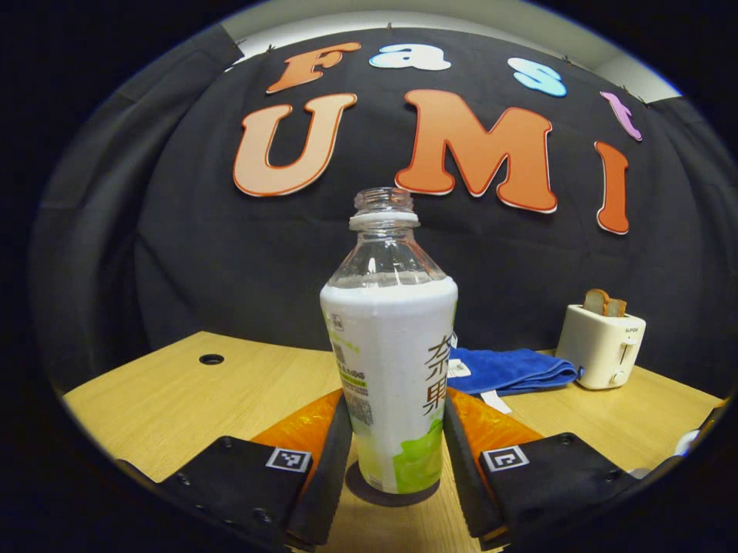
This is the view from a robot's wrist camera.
In this picture, how far from the camera is the spot at pixel (201, 214), in inches?
Roughly 20.1 inches from the viewpoint.
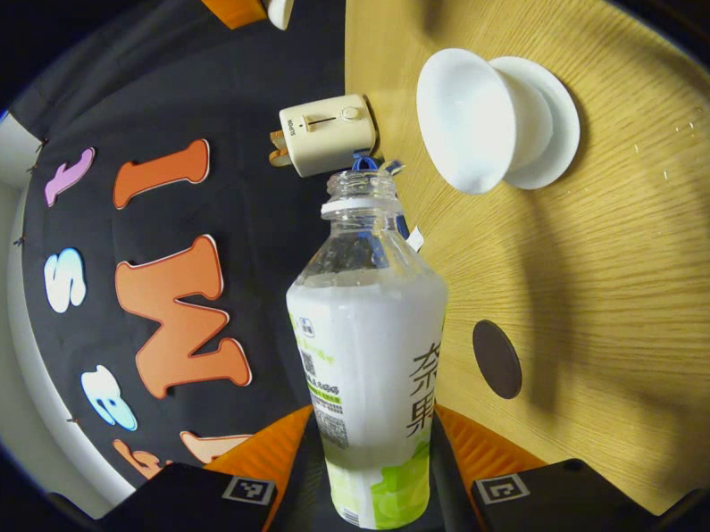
In this picture, how far from the camera is the spot at pixel (190, 107), in inches?
Roughly 19.2 inches from the viewpoint.
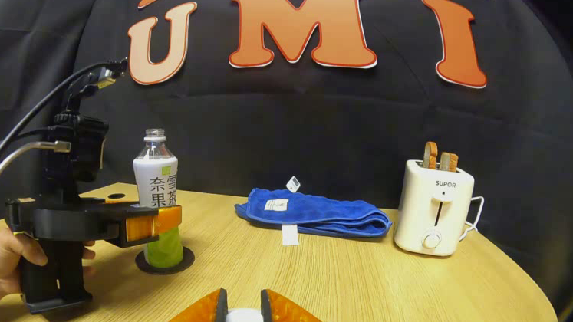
In this picture, how far from the camera is the spot at pixel (311, 55), in inches?
Roughly 20.9 inches from the viewpoint.
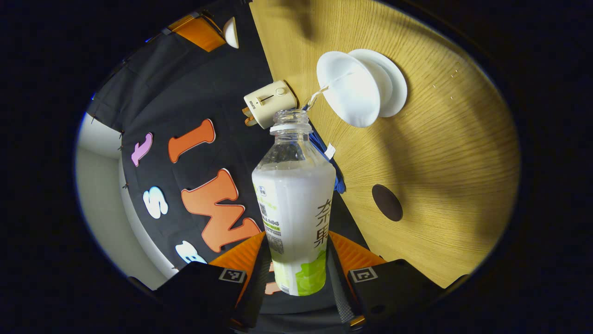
In this picture, how far from the camera is the spot at pixel (412, 224), in inches?
Roughly 7.7 inches from the viewpoint.
